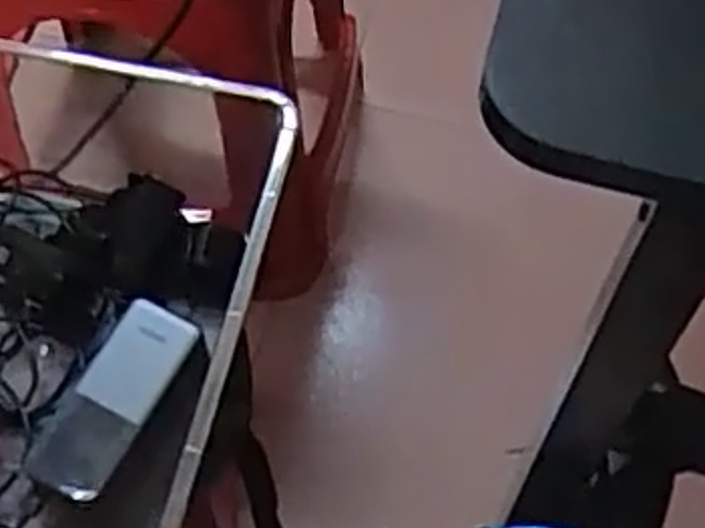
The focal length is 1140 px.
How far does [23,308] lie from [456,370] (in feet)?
1.690

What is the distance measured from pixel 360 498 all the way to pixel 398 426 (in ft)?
0.276

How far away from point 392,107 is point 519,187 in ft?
0.572

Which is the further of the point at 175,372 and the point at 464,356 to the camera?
the point at 464,356

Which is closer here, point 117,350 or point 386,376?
point 117,350

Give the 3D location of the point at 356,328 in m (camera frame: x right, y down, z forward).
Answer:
(0.003, 0.066, 1.202)

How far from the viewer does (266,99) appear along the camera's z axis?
68.8cm

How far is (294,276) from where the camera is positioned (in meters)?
1.104

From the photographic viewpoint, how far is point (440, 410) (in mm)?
1133

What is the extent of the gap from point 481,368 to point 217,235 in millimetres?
463

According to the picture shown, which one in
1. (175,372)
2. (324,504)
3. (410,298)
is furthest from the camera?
(410,298)

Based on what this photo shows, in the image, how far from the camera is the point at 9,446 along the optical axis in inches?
28.25

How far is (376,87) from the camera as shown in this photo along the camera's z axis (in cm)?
132.4

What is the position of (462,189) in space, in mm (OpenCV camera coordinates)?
(123, -84, 1284)

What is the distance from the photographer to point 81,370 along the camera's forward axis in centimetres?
73.2

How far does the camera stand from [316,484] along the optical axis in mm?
1102

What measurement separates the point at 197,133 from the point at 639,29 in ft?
2.821

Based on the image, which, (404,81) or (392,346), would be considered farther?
(404,81)

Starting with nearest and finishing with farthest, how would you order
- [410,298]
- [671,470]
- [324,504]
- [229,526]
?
[671,470] → [229,526] → [324,504] → [410,298]

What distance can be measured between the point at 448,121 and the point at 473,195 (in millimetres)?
94

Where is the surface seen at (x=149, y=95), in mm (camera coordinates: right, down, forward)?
(-208, -173, 1152)

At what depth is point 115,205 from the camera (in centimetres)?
77.4

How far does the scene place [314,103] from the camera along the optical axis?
4.443 ft
